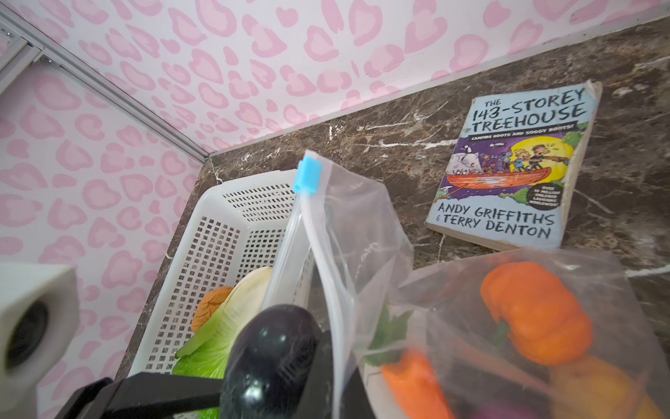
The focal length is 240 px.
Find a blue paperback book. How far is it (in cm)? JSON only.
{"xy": [501, 204], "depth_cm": 26.8}
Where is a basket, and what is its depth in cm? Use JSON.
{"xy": [236, 229], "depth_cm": 47.1}
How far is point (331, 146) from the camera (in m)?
0.489
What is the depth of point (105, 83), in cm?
58.3
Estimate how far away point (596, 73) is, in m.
0.299
